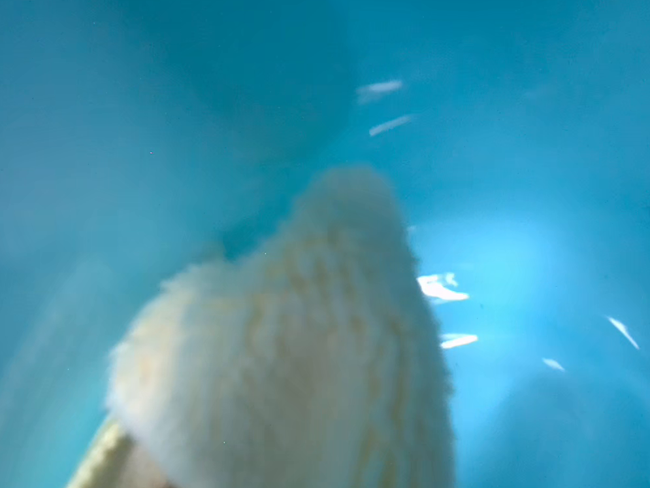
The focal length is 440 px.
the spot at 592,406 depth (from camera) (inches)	4.4
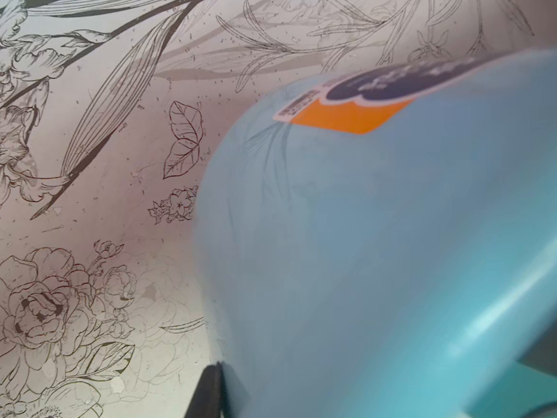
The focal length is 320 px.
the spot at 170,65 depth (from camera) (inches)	11.0
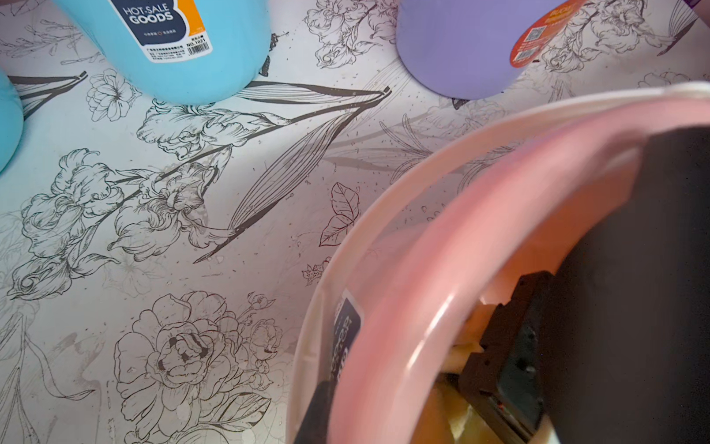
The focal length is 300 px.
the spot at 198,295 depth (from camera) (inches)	10.5
